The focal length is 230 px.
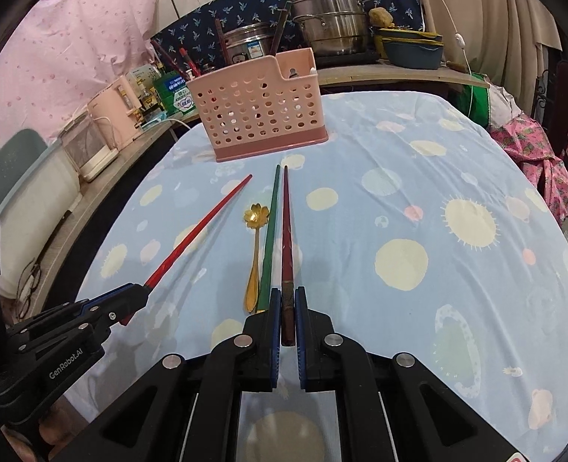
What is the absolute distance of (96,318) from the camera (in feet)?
0.32

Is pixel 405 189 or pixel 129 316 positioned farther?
pixel 405 189

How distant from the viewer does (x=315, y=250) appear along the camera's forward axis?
0.650 feet

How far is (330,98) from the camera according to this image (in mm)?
468

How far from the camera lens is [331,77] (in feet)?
1.82

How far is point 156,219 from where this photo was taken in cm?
30.3

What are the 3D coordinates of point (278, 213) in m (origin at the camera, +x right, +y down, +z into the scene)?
(-0.006, -0.018, 0.241)

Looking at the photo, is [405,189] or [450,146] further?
[450,146]

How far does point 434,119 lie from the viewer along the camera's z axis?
315 mm

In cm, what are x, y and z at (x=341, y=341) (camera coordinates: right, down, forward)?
(2.0, 3.9, 7.4)

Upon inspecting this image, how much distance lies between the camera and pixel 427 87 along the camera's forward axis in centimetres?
54.2

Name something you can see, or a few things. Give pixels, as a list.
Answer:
- steel pot (331, 21)

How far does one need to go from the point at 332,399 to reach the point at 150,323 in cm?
17.8

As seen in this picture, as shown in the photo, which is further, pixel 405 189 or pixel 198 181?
pixel 198 181

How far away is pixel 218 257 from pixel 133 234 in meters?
0.18

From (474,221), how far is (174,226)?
34.4 cm

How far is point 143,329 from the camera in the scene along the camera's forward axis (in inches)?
7.26

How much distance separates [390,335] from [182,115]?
0.82 metres
